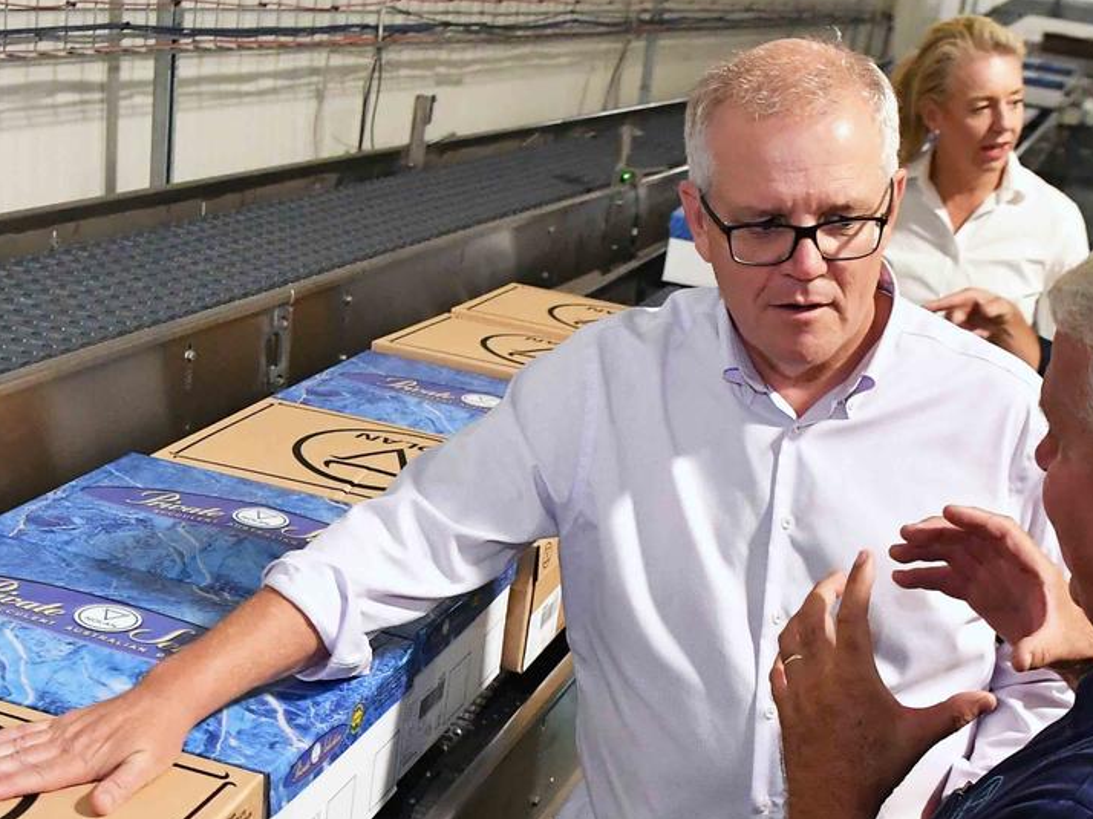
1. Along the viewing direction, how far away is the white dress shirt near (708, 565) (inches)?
Close to 62.9 in.
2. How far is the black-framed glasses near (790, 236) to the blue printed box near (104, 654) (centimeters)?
Estimated: 61.4 cm.
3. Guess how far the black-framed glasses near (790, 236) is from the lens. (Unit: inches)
It's 62.2 in away.
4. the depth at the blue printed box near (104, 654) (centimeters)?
Depth: 149.9 cm.
